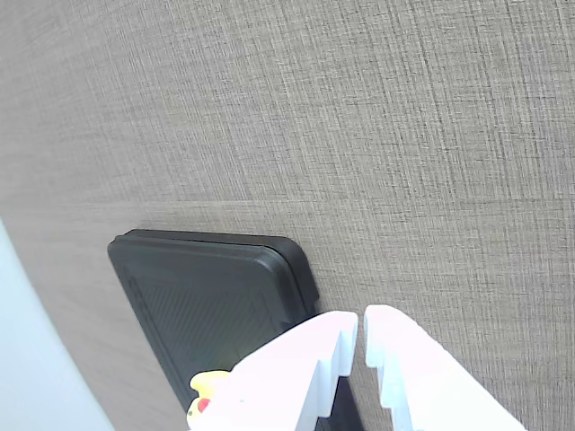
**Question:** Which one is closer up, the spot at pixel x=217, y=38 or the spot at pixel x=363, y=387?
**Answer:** The spot at pixel x=217, y=38.

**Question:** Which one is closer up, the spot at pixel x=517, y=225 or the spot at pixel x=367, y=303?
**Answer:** The spot at pixel x=517, y=225.

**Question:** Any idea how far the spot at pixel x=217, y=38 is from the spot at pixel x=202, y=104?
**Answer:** ~31 millimetres.

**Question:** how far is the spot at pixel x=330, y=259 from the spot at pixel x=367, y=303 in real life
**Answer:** ~24 millimetres.

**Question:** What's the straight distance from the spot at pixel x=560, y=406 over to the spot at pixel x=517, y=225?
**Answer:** ~88 millimetres.

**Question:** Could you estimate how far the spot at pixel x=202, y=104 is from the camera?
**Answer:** ~196 millimetres.

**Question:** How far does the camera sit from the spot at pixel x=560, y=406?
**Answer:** ~170 millimetres.

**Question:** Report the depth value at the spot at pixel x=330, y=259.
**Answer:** ~196 millimetres.

